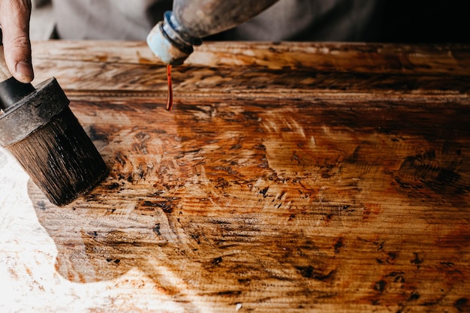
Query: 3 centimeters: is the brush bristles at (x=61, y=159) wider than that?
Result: yes
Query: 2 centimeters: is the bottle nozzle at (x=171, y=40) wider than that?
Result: yes
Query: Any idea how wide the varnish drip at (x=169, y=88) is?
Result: For the varnish drip at (x=169, y=88), the width is 0.3 centimeters.
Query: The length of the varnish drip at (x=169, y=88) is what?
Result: Tip to tip, the varnish drip at (x=169, y=88) measures about 4.0 centimeters.
